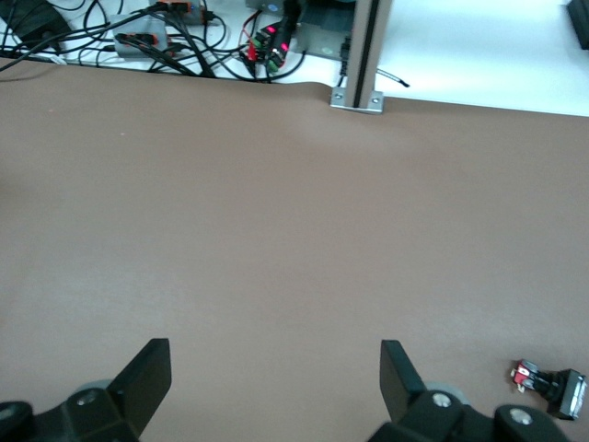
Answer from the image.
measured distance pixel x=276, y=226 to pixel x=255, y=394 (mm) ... 210
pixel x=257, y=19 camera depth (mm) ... 642
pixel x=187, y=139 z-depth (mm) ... 547
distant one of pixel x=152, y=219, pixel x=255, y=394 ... pixel x=152, y=219
